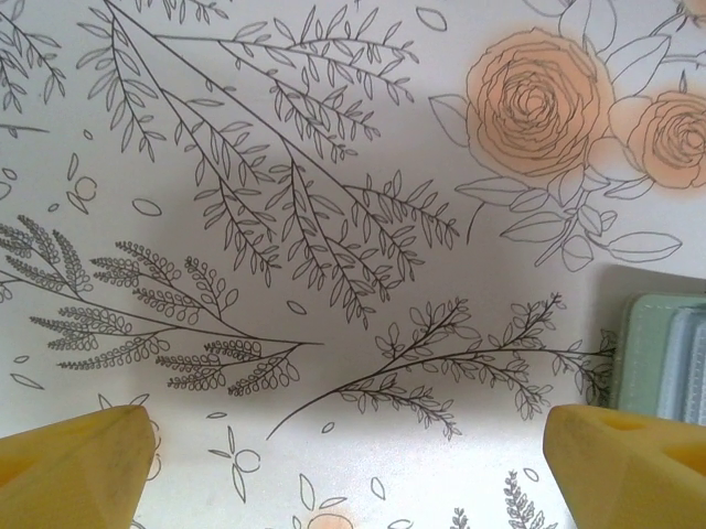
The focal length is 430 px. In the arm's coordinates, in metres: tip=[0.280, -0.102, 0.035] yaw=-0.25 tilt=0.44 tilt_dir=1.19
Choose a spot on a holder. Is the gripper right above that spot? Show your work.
Holder: pixel (662, 353)
Spot straight below the gripper: (359, 390)
Gap right in the image ≈ 0.085 m
Gap up in the image ≈ 0.007 m
Image right, in the arm's axes = (cos(yaw), sin(yaw)) = (cos(-0.25), sin(-0.25)) = (0.969, -0.247)
Image up, in the arm's axes = (-sin(yaw), cos(yaw)) = (0.247, 0.969)
Move = gap right * image right + gap up * image up = 0.085 * (0.969, -0.247) + 0.007 * (0.247, 0.969) = (0.084, -0.014) m
Target = tip + move = (0.280, -0.102) + (0.084, -0.014) = (0.364, -0.116) m
Distance to move = sqrt(0.084^2 + (-0.014)^2) = 0.085 m
Lined up (within 0.02 m)? 0.085 >= 0.02, so no
